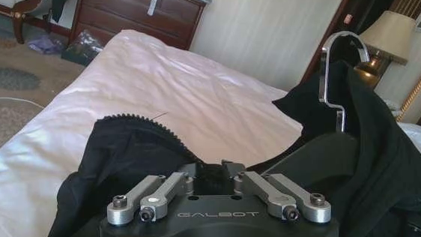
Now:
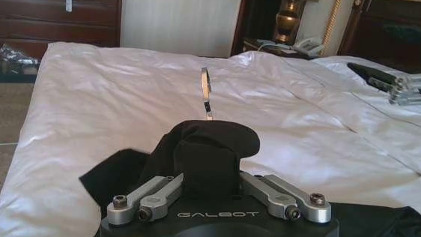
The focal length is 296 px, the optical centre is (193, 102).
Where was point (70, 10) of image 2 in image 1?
[150, 14]
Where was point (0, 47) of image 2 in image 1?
[81, 31]
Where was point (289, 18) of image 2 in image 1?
[367, 74]
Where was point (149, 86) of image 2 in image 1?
[204, 87]
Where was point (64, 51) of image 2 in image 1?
[133, 36]
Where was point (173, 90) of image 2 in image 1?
[227, 98]
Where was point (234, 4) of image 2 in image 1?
[309, 50]
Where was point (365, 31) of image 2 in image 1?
out of view
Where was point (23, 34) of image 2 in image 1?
[104, 25]
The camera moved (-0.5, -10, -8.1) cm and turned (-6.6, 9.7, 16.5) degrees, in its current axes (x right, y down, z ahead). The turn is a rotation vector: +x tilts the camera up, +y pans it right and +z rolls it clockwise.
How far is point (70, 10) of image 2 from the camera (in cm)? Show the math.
Same point in image 1: (150, 14)
Lens distortion: small
With the camera's turn undone = (150, 14) rotated by (6.6, -9.7, -16.5) degrees = (64, -4)
Parallax in y = -4 - 10 = -14 px
Pixels from centre = -4 - 102 = -106 px
Depth = (focal length × move down - pixels from centre × move ahead) / parallax = (296 × (-10) - (-106) × (-8.1)) / (-14) = (-2960 - 858.6) / (-14) = -3818.6 / (-14) = 272.8 cm
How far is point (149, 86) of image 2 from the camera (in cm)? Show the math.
Same point in image 1: (204, 87)
Lens distortion: small
With the camera's turn undone = (204, 87) rotated by (6.6, -9.7, -16.5) degrees = (144, 57)
Parallax in y = 57 - 86 = -29 px
Pixels from centre = 57 - 102 = -45 px
Depth = (focal length × move down - pixels from centre × move ahead) / parallax = (296 × (-10) - (-45) × (-8.1)) / (-29) = (-2960 - 364.5) / (-29) = -3324.5 / (-29) = 114.6 cm
